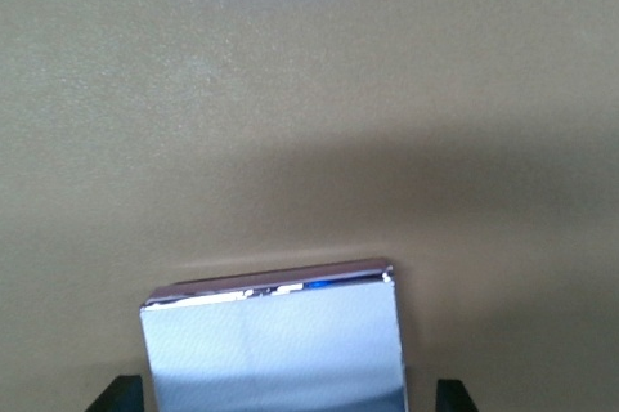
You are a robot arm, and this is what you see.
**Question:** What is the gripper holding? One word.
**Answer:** Nothing

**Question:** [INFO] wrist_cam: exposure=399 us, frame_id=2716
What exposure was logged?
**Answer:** 399 us

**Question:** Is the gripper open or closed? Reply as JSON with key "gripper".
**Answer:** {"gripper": "open"}

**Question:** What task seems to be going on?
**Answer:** The gripper seems to be lining up to pick up a flat, shiny-edged rectangular object from a brown surface.

**Question:** Tell me the sideways offset of the spot at pixel column 279, row 395 relative to the end effector.
**Answer:** left: 0.3 centimetres

